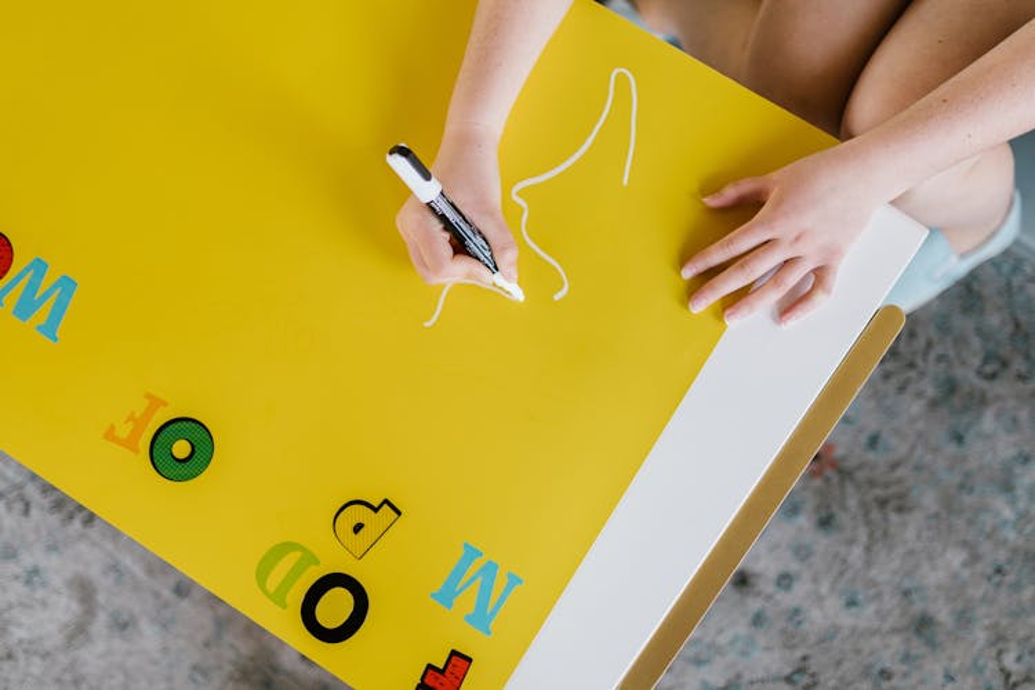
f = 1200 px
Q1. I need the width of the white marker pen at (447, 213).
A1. 0.014 m

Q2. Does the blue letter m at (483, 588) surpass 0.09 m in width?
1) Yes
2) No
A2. 2) No

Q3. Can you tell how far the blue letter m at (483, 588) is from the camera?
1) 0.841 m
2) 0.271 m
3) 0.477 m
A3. 1) 0.841 m

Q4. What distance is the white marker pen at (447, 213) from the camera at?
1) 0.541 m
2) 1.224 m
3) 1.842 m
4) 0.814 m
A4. 4) 0.814 m

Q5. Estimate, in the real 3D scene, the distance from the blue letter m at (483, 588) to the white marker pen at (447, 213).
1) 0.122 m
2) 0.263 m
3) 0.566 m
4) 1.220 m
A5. 2) 0.263 m

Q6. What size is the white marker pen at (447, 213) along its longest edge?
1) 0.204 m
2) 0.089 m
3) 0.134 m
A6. 3) 0.134 m

